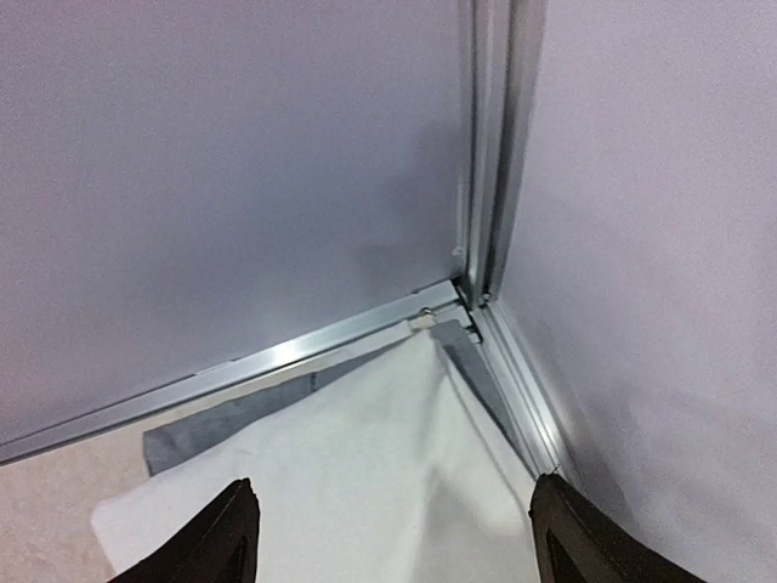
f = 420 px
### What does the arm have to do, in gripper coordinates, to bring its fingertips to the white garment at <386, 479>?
0.003 m to the left, 0.094 m down, 0.085 m forward.

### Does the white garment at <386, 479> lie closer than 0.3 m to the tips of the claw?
Yes.

